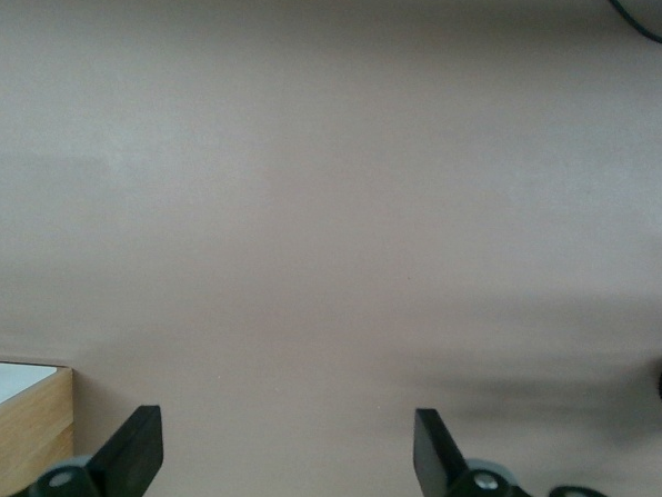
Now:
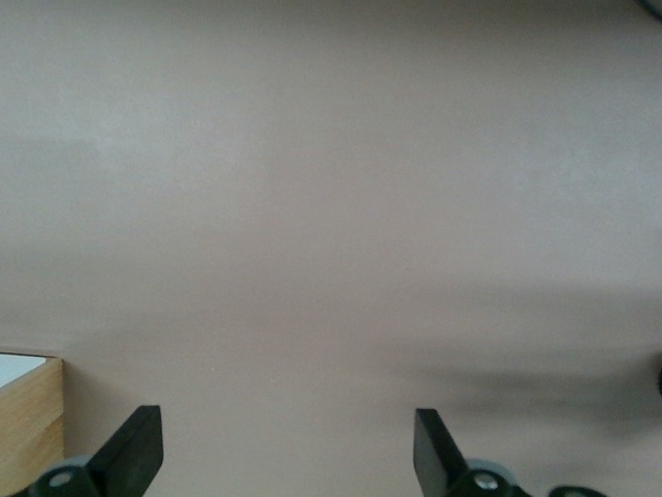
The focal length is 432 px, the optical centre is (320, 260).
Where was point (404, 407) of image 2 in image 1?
[407, 413]
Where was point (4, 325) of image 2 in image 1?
[17, 335]
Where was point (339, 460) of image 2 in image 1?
[343, 467]
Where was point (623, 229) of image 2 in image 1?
[618, 237]
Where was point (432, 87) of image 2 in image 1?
[429, 102]
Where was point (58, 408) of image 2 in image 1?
[68, 417]
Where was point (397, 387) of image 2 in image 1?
[399, 394]
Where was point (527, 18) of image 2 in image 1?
[519, 35]
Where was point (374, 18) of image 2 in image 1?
[373, 37]
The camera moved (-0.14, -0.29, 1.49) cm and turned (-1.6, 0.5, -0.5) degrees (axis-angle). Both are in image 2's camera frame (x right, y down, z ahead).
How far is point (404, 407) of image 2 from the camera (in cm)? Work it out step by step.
Match in image 1: (407, 413)
Lens distortion: small
With the camera's turn undone = (407, 413) rotated by (1.6, -0.5, 0.5) degrees = (401, 400)
Disparity in y = 400 - 407 = -7 px, too small to triangulate
Estimated depth ~ 53.8 cm
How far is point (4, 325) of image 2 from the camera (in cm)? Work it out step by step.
Match in image 1: (17, 335)
Lens distortion: small
With the camera's turn undone = (17, 335) rotated by (1.6, -0.5, 0.5) degrees = (12, 320)
Disparity in x = 12 - 4 = 8 px, too small to triangulate
Estimated depth ~ 53.4 cm
